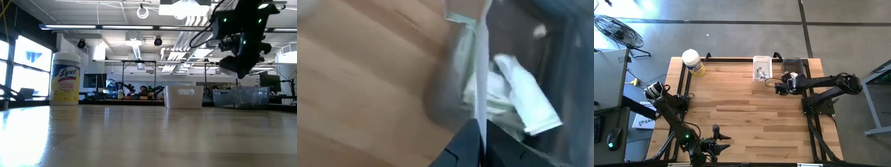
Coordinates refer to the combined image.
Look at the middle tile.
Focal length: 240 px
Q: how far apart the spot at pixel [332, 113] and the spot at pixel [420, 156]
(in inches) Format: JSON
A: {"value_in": 3.1}
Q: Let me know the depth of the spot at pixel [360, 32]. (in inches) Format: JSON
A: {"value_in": 8.2}
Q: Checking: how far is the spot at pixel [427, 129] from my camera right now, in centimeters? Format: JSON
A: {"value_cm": 21.4}
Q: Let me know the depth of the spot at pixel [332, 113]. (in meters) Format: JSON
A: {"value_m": 0.186}
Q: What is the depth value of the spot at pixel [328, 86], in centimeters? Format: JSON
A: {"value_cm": 18.9}
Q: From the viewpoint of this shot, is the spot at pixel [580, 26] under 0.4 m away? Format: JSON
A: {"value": true}
